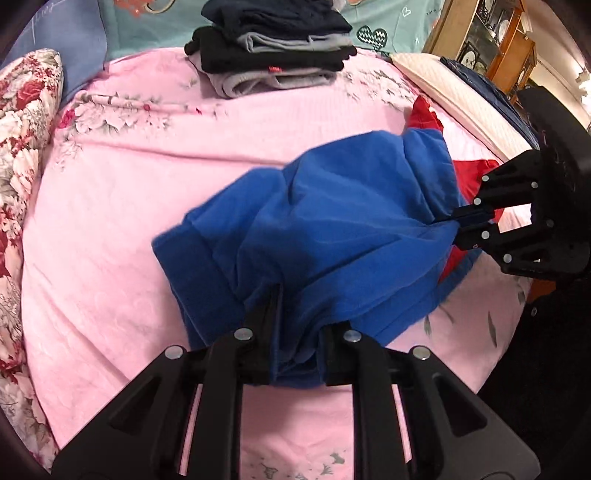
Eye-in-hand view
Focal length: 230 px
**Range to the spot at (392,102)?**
16.5 in

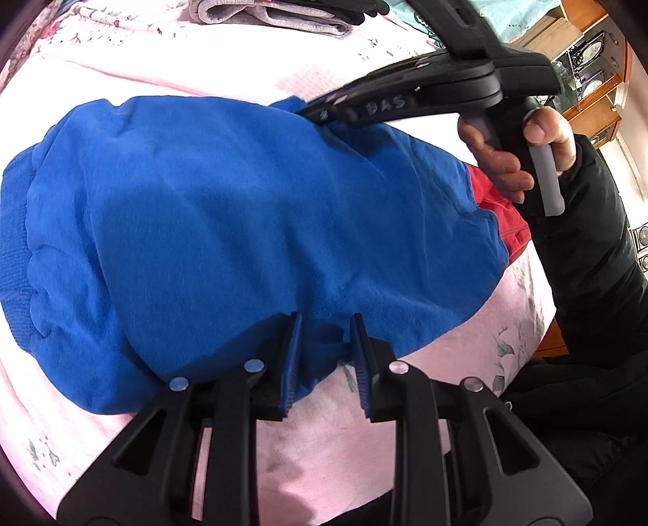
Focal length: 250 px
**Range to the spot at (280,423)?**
4.0 in

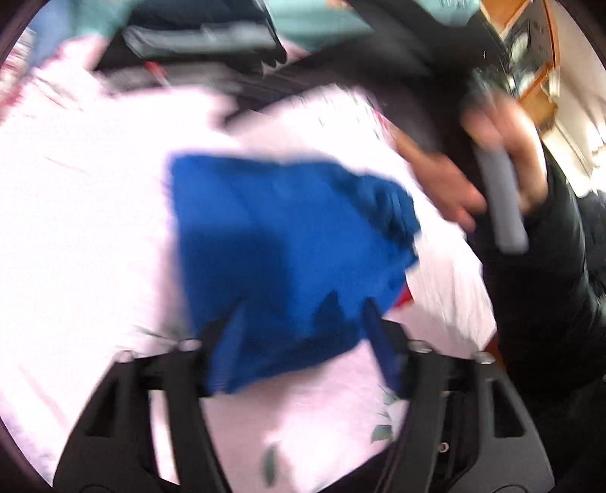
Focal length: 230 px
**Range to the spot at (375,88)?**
2.7 in

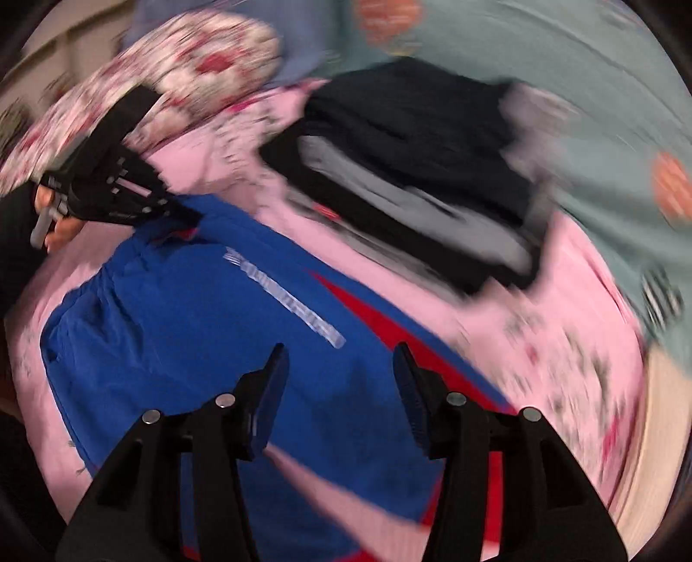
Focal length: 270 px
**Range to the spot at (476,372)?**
8.1 in

